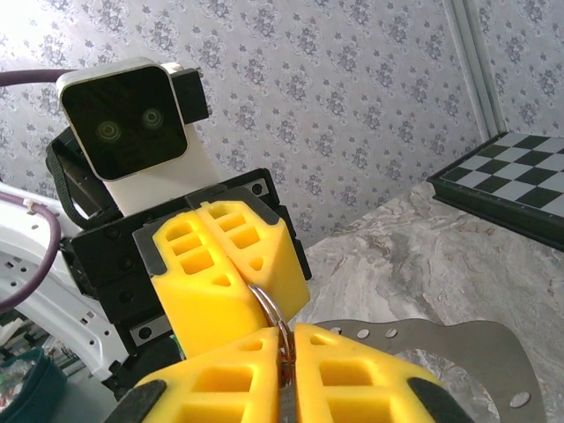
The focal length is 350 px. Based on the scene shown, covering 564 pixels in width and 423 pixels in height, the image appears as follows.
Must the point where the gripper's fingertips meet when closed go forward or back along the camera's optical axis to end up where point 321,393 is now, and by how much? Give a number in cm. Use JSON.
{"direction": "back", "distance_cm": 3.4}

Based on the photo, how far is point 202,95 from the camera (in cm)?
16.3

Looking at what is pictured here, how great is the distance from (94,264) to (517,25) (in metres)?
0.75

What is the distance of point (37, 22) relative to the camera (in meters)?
0.57

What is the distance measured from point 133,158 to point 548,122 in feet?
2.51

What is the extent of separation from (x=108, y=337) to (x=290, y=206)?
444mm

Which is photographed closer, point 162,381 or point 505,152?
point 162,381

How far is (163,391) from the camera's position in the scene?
6.1 centimetres

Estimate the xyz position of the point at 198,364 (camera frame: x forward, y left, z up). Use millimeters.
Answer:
(71, 17, -31)

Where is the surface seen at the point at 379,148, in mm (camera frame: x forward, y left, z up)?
(752, -210, 139)

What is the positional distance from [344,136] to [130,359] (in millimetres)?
559

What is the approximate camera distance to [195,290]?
0.342 feet

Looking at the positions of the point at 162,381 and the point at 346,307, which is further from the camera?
the point at 346,307

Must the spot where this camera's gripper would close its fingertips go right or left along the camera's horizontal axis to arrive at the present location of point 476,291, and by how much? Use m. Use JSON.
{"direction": "right", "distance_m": 0.246}

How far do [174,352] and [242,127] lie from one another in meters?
0.43

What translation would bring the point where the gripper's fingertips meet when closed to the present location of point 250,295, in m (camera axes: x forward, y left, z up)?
(0.006, 0.010, 0.011)

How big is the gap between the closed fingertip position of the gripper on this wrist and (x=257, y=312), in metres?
0.01

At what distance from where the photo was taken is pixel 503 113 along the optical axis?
0.74 metres

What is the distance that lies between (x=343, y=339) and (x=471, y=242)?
0.51 m

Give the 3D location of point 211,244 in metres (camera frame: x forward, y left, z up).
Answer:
(0.122, 0.025, -0.012)

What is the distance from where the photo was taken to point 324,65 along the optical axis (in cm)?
67.6

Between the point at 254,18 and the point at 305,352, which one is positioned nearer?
the point at 305,352

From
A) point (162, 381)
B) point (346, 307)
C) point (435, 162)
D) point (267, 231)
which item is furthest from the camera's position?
point (435, 162)

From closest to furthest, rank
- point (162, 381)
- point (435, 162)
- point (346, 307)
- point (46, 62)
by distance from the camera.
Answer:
point (162, 381), point (346, 307), point (46, 62), point (435, 162)

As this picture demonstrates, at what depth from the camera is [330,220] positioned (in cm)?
78.6

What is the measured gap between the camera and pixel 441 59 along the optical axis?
712 mm

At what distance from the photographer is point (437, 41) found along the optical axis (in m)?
0.70
